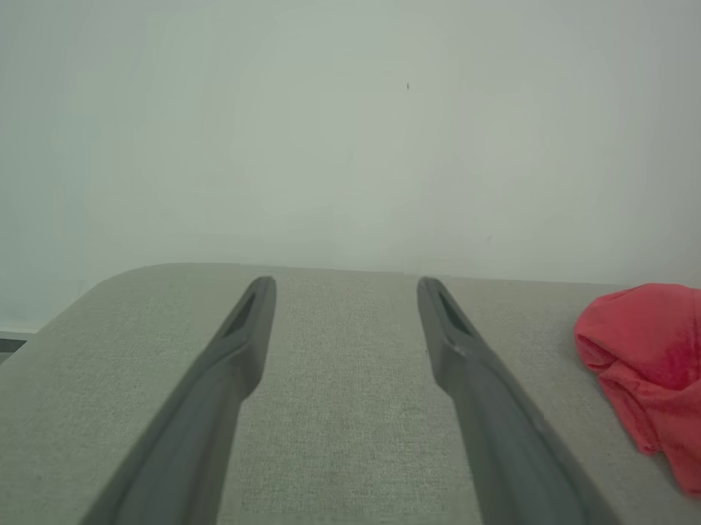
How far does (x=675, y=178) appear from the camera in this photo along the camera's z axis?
0.629 m

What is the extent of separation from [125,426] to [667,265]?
91.3cm

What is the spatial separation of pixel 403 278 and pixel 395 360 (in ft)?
0.593

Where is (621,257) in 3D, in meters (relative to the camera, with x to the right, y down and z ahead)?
(0.521, -0.011, 0.686)

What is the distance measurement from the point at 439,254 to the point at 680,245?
1.527ft

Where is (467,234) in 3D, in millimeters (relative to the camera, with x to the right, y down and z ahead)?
(215, -52, 661)

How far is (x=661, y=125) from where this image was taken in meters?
0.594

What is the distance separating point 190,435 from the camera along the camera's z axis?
60mm

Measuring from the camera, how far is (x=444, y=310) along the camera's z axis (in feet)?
0.311

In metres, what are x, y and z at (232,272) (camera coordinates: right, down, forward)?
(-0.162, 0.013, 0.478)

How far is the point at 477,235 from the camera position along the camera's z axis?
0.662m

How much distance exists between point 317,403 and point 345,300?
0.155 m

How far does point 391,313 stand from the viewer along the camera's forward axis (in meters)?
0.387

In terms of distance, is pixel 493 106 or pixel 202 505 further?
pixel 493 106

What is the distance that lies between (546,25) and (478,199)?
10.66 inches

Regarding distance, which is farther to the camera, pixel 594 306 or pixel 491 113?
pixel 491 113

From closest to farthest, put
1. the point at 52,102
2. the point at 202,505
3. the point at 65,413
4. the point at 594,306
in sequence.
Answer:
the point at 202,505 < the point at 65,413 < the point at 594,306 < the point at 52,102

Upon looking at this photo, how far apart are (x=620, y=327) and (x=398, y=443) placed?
21.7 cm

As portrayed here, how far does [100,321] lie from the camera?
35.9 centimetres

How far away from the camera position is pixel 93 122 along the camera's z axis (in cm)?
56.2

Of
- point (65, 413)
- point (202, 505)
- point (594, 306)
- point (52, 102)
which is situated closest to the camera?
point (202, 505)

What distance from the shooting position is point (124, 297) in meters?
0.404

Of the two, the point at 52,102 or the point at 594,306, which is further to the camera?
the point at 52,102
